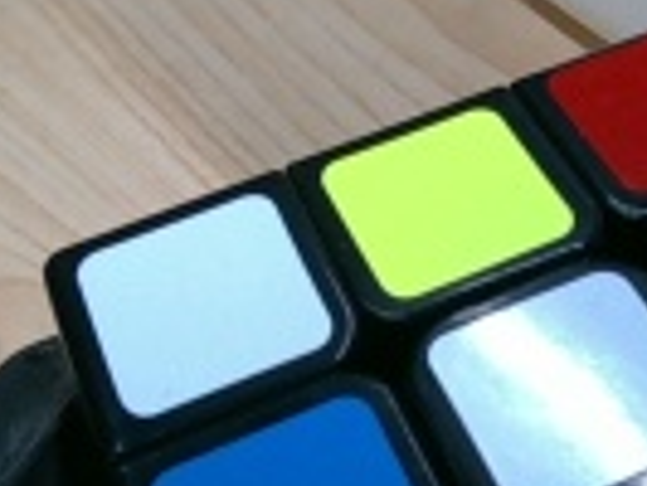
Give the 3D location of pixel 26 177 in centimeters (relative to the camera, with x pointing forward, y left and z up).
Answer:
(23.8, 6.2, 1.3)

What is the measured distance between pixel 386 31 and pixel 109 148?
0.07 m

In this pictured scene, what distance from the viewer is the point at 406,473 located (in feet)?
0.23

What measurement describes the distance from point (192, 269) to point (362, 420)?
0.02 m

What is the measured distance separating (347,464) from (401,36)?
0.19 metres

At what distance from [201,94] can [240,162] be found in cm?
2.5

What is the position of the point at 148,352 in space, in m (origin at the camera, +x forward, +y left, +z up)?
(0.081, 0.013, -0.008)

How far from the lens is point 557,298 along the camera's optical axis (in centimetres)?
7.8

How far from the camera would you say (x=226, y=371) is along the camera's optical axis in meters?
0.08

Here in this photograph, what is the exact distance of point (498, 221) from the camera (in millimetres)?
83

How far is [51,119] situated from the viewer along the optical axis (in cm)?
24.9

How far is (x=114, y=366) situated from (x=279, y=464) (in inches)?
0.62

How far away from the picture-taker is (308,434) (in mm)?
74

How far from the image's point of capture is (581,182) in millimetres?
85

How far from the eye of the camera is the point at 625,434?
0.07 metres

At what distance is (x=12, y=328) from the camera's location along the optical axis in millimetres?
212

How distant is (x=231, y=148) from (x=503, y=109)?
14.7 centimetres

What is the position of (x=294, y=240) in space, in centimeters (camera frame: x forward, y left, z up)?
(8.6, 0.2, 0.0)
